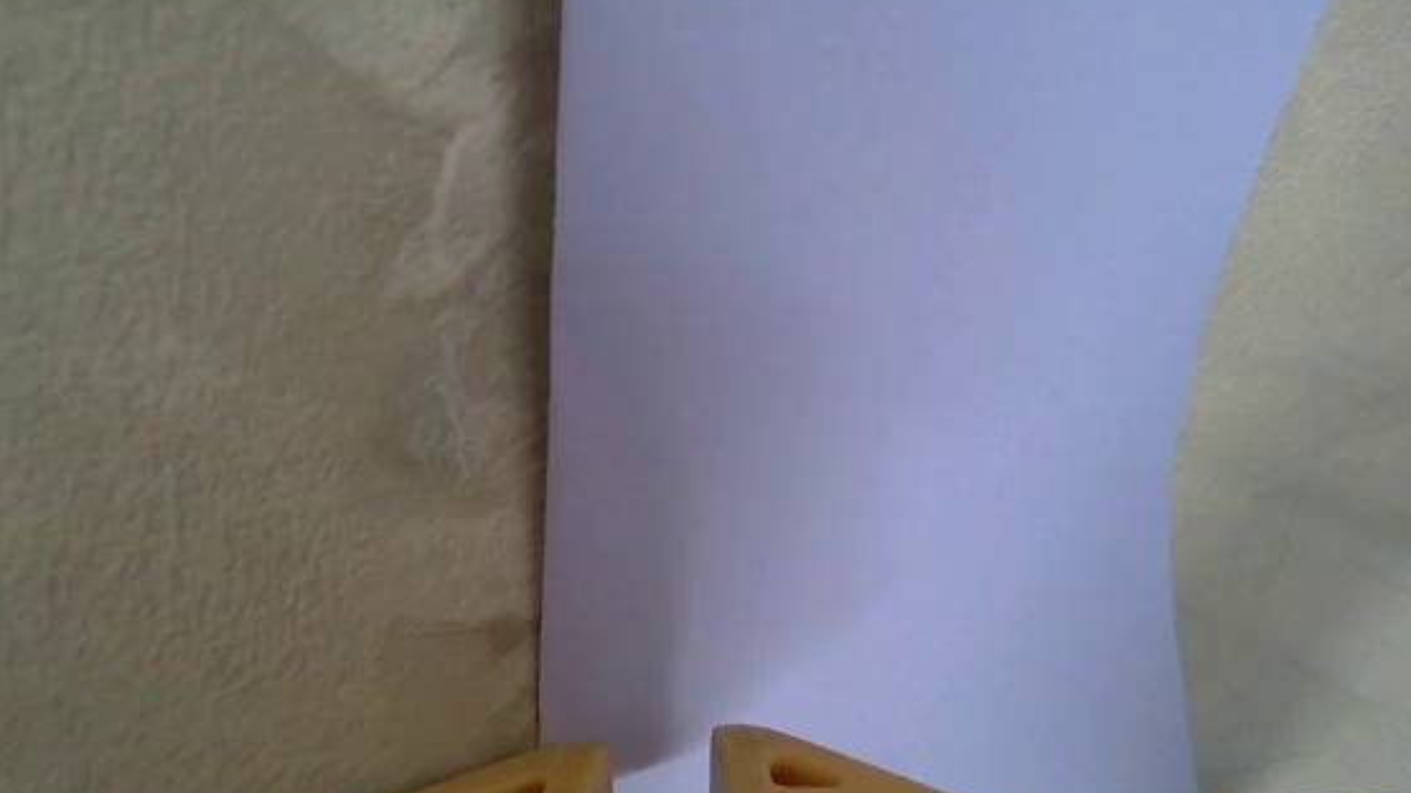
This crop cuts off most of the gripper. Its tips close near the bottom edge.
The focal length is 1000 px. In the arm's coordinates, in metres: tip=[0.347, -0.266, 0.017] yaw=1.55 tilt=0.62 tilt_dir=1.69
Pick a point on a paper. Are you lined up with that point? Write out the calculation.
Paper: pixel (929, 80)
Where the gripper would land if it went straight down: (635, 761)
Gap right in the picture ≈ 0.032 m
Gap up in the picture ≈ 0.062 m
Picture right, in the arm's axes = (cos(yaw), sin(yaw)) = (cos(1.55), sin(1.55)) = (0.021, 1.000)
Picture up, in the arm's axes = (-sin(yaw), cos(yaw)) = (-1.000, 0.021)
Move = gap right × picture right + gap up × picture up = 0.032 × (0.021, 1.000) + 0.062 × (-1.000, 0.021) = (-0.061, 0.033) m
Goal = tip + move = (0.347, -0.266) + (-0.061, 0.033) = (0.286, -0.233) m
Distance to move = √((-0.061)² + 0.033²) = 0.069 m
Lined up (within 0.02 m)? 0.069 ≥ 0.02, so no
